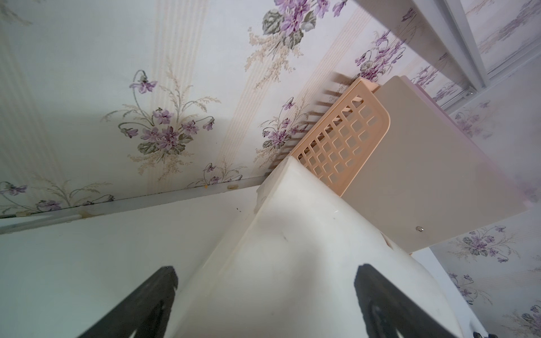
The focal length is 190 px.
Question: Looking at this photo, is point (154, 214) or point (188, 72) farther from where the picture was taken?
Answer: Point (154, 214)

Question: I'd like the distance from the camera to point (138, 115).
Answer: About 220 mm

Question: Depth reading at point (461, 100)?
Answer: About 653 mm

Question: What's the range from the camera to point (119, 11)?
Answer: About 146 mm

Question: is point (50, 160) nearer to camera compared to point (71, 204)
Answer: Yes

